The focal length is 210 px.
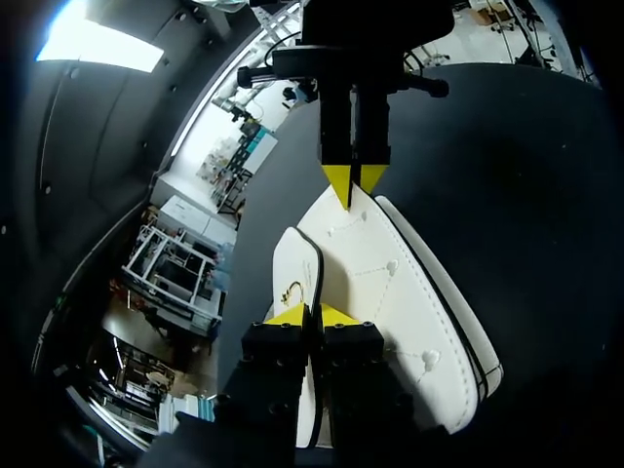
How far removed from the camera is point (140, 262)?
2.768m

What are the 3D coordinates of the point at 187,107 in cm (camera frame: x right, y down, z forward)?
(-335.2, -335.5, 407.4)

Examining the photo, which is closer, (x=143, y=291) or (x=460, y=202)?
(x=460, y=202)

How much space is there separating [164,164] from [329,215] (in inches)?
259.31

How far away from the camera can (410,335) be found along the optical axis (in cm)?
8.3

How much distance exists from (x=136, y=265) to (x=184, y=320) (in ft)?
4.298

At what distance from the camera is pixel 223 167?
17.007ft

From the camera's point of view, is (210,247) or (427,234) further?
(210,247)

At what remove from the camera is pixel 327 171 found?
14.2cm

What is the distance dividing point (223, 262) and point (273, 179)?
3.092 meters

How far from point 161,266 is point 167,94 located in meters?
4.155

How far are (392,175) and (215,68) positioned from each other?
237.44 inches

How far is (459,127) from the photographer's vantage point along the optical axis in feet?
0.511

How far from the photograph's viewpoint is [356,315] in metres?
0.121

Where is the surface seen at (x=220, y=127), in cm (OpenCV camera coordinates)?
(-249.0, -286.6, 473.4)

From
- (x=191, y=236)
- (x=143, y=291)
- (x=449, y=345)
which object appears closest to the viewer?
(x=449, y=345)

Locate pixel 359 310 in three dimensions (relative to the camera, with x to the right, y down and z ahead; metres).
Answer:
(0.030, 0.049, 0.121)

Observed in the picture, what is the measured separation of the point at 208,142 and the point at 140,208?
2645 millimetres

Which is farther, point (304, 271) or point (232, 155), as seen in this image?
point (232, 155)

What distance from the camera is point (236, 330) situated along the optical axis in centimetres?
35.0

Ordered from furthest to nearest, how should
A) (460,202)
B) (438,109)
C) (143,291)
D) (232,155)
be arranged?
(232,155)
(143,291)
(438,109)
(460,202)

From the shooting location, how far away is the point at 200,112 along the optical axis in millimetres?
4431

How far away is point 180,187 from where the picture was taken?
481.6 centimetres
